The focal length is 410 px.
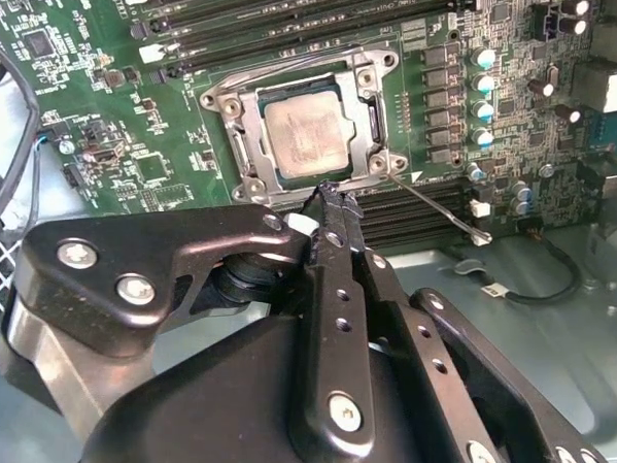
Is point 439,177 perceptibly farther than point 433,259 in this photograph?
No

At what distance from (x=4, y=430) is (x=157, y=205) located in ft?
0.47

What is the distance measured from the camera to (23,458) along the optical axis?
7.60 inches

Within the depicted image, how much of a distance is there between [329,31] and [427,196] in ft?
0.35

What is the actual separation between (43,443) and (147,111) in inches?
6.95

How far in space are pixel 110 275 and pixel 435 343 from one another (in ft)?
0.22

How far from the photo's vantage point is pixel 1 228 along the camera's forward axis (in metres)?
0.25

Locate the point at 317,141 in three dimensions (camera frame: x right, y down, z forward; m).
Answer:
(0.005, -0.047, 0.216)

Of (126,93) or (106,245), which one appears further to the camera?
(126,93)

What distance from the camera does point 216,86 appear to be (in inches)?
8.19

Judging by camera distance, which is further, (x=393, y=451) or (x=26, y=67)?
(x=26, y=67)

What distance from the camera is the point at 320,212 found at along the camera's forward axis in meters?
0.14

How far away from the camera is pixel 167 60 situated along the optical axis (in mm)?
193

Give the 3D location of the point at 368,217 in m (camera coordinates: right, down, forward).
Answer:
(0.036, -0.009, 0.247)

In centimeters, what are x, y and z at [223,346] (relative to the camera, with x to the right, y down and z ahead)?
(-1.5, 2.1, 7.2)

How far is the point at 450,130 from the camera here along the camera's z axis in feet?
0.72

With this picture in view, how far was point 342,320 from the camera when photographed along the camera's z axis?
0.08m

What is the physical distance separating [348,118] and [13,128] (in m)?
0.19

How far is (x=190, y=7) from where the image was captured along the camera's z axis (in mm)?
187

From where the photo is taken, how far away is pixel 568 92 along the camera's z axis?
209 mm

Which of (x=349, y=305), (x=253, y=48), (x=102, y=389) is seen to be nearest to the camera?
(x=102, y=389)

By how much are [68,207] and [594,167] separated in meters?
0.31

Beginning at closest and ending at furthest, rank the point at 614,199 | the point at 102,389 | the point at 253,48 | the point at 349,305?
the point at 102,389 < the point at 349,305 < the point at 253,48 < the point at 614,199
